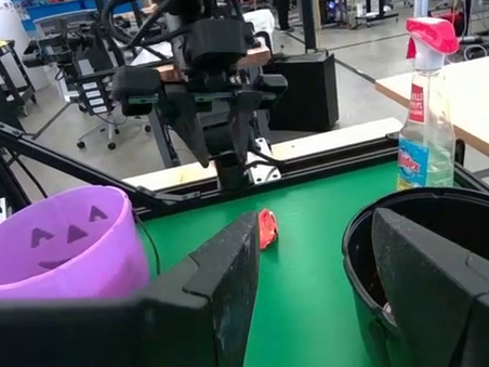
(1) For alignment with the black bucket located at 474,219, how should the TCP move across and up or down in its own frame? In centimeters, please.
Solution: 18.3 centimeters right, 11.3 centimeters down
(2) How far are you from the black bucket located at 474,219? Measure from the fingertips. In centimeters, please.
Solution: 30.4 centimeters
